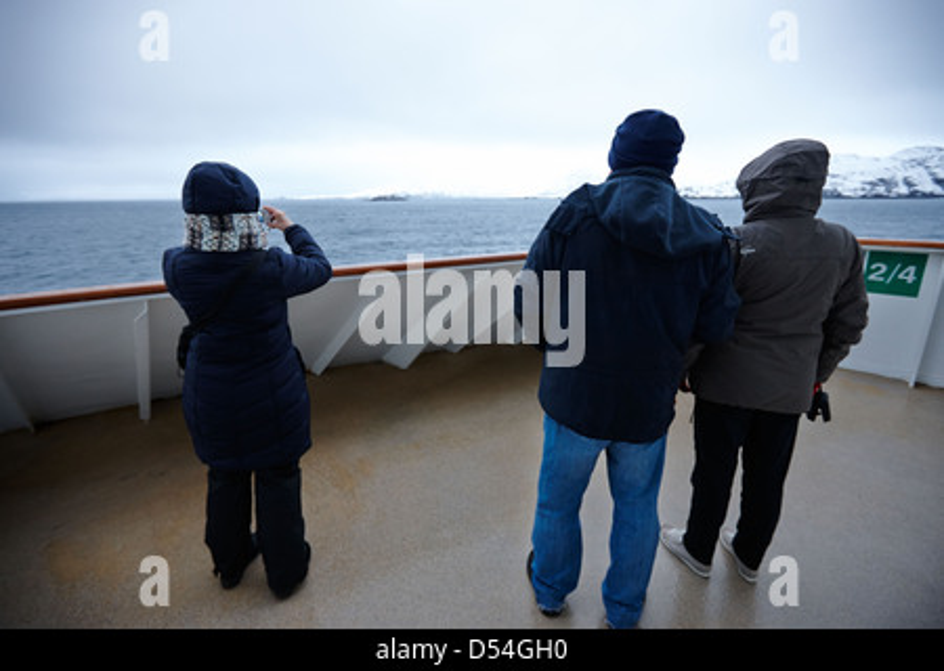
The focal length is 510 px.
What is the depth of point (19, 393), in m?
3.303
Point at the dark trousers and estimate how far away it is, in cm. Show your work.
Position in the image: (756, 479)
Opposite edges: (710, 563), (747, 409)
Size in pixels = √((747 - 710)² + (563 - 409)²) = 158 px
True size ≈ 67.9 cm
Distance = focal length · true size / size in pixels = 510 · 67.9 / 158 = 219.2 cm
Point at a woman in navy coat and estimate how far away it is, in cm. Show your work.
Position in the image: (244, 370)
Opposite edges: (223, 164), (273, 592)
Size in pixels = √((273 - 223)² + (592 - 164)²) = 431 px
True size ≈ 163.1 cm
Distance = focal length · true size / size in pixels = 510 · 163.1 / 431 = 193.0 cm
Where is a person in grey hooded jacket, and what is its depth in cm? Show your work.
Position in the image: (770, 351)
Opposite edges: (708, 573), (821, 145)
Size in pixels = √((821 - 708)² + (573 - 145)²) = 443 px
True size ≈ 171.6 cm
Distance = focal length · true size / size in pixels = 510 · 171.6 / 443 = 197.6 cm
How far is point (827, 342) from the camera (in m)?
2.078
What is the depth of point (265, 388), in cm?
198.0
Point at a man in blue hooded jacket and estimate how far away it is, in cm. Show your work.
Position in the image: (621, 353)
Opposite edges: (559, 613), (655, 110)
Size in pixels = √((655 - 559)² + (613 - 110)²) = 512 px
True size ≈ 168.3 cm
Distance = focal length · true size / size in pixels = 510 · 168.3 / 512 = 167.6 cm
